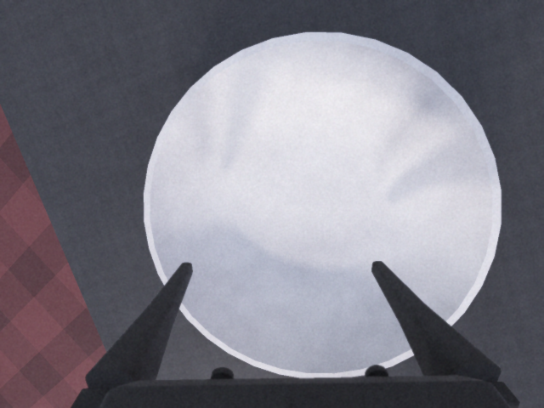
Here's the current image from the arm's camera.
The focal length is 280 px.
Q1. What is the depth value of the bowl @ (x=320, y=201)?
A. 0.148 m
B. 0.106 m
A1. A. 0.148 m

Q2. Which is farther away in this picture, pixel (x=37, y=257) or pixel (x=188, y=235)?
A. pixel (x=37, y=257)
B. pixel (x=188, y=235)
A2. A. pixel (x=37, y=257)

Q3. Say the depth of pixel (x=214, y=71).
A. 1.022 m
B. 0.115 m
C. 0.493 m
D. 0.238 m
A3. B. 0.115 m

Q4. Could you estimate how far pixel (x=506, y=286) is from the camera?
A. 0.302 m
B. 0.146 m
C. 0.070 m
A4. B. 0.146 m

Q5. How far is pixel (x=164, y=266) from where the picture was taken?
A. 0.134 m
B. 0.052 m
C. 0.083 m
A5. A. 0.134 m

